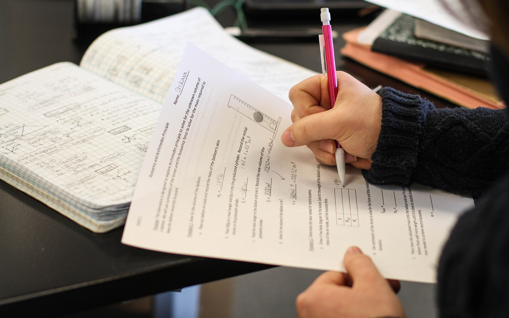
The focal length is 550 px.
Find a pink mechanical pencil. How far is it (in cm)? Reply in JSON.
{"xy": [330, 78], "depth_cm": 46.8}
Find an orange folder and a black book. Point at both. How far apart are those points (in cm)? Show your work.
Orange folder: pixel (425, 75), depth ≈ 58.5 cm
Black book: pixel (428, 49), depth ≈ 60.1 cm
Offset in the image plane ≈ 3.3 cm
Depth offset = 60.1 - 58.5 = 1.6 cm
Total distance = √(offset in the image plane² + depth offset²) = √(3.3² + 1.6²) = 3.7 cm
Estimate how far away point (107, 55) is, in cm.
58.3
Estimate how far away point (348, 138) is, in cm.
45.6
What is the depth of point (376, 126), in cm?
45.5
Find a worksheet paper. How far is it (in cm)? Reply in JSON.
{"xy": [269, 188], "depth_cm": 43.7}
